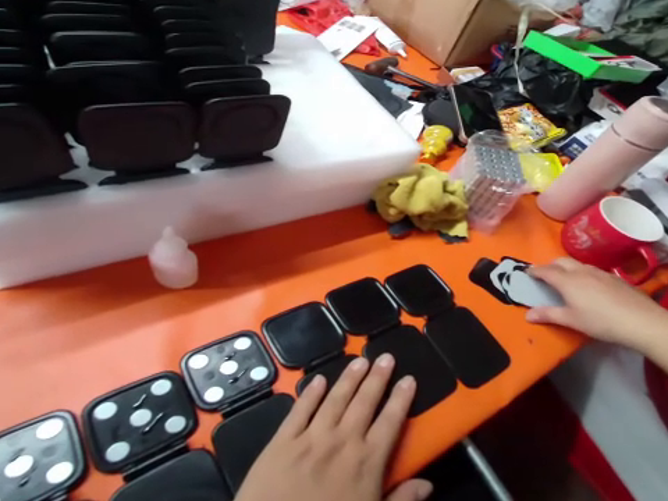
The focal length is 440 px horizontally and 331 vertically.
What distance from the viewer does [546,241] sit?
530 mm

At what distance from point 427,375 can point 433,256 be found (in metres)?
0.15

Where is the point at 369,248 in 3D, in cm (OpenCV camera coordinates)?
(3.9, -0.4, 48.3)

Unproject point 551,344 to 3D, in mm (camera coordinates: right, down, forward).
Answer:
(215, 123, 443)

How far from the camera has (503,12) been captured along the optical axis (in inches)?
23.93

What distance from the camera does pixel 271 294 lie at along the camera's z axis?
0.43 m

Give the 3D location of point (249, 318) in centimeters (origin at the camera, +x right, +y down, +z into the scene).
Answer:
(-6.6, 7.0, 42.2)

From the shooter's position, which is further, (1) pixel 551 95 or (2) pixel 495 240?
(1) pixel 551 95

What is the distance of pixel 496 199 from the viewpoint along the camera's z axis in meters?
0.47

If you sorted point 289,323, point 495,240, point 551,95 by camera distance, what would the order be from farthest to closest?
point 551,95, point 495,240, point 289,323

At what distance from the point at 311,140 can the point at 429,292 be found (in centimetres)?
23.1

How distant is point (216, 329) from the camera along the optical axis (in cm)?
41.5

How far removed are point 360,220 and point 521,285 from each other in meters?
0.20

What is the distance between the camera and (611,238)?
1.502 feet

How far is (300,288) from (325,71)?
12.16 inches

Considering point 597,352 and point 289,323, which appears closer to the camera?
point 289,323

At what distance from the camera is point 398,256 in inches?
18.96

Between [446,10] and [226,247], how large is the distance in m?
0.65

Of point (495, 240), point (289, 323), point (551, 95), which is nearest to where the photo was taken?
point (289, 323)

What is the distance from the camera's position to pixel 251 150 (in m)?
0.34

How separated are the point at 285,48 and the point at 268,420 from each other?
488mm

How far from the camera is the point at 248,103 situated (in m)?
0.29

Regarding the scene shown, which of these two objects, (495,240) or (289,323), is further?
(495,240)
